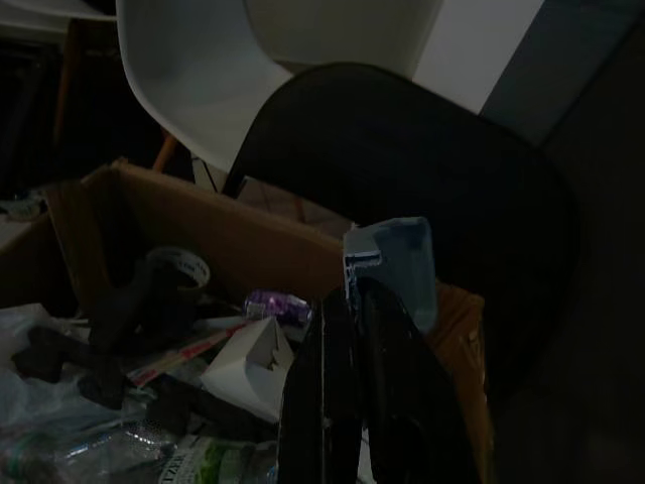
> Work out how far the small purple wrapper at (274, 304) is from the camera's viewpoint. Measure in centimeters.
46.3 cm
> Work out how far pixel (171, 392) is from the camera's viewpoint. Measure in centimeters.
31.8 cm
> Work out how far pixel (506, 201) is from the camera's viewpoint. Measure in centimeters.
44.3 cm
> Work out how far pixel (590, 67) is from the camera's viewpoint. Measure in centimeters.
44.5 cm
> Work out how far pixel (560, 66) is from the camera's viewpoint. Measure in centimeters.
43.4 cm
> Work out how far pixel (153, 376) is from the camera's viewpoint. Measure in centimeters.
31.9 cm
